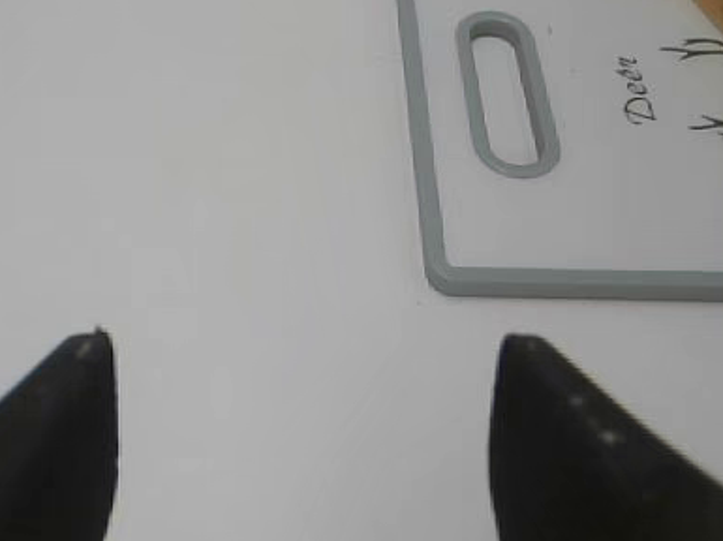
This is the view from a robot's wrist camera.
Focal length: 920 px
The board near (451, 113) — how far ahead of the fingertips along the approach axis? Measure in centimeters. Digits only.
32.9

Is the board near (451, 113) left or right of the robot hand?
right

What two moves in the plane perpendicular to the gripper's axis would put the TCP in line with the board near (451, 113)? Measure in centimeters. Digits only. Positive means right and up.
(7.6, -6.3)

